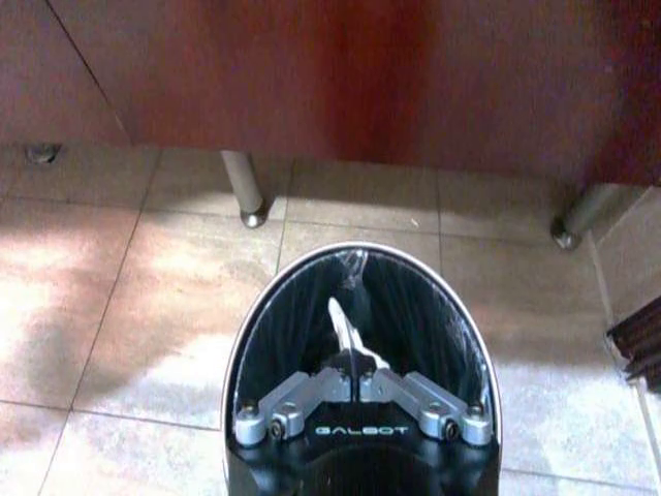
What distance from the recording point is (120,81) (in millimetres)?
428

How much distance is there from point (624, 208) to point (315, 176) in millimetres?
552

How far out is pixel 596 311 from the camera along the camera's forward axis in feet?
1.940

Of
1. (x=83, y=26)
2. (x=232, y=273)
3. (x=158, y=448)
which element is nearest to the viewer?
(x=83, y=26)

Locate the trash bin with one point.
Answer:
(263, 340)

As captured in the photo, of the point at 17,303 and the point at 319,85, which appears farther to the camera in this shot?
the point at 17,303

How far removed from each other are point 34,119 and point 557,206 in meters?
0.909

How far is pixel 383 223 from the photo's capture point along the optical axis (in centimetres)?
67.3

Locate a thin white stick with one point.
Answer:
(348,332)

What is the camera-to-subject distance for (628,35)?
329 millimetres

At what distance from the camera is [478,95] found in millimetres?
388

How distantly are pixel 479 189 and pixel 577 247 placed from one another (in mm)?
197

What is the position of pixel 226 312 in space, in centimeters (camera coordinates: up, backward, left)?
(-8.0, -61.3, 19.4)

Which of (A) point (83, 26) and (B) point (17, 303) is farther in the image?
(B) point (17, 303)

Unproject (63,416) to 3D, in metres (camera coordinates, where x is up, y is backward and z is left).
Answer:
(-0.201, -0.550, 0.443)

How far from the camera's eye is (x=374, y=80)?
1.281 ft

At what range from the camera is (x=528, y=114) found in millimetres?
397

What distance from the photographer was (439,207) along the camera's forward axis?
68.5 cm

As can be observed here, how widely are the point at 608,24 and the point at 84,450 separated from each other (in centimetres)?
79.9
